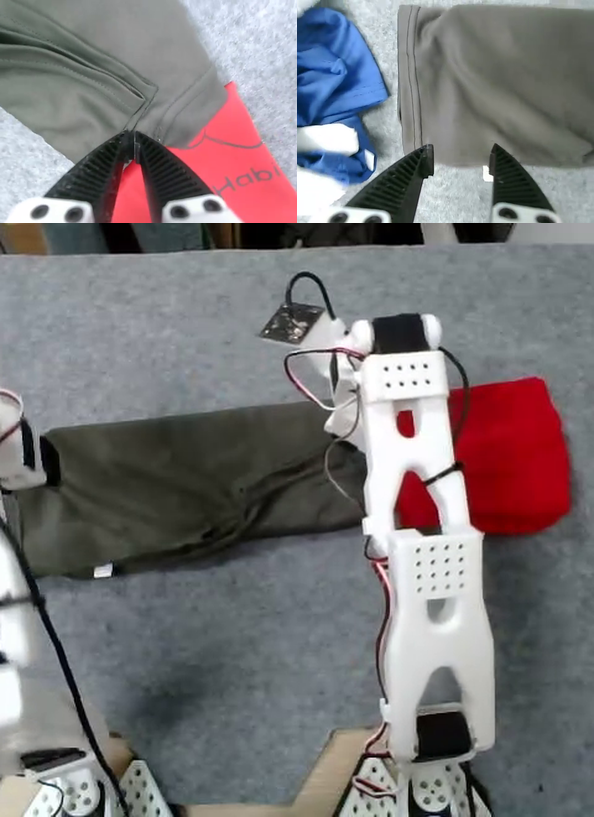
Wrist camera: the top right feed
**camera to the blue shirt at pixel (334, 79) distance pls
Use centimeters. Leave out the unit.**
17.6

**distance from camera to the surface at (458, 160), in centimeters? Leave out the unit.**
22.0

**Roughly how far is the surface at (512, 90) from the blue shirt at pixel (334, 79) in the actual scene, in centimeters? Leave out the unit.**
15.7

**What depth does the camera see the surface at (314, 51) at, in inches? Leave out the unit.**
6.9

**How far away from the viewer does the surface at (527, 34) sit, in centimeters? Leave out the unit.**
18.7

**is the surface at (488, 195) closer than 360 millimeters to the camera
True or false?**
True

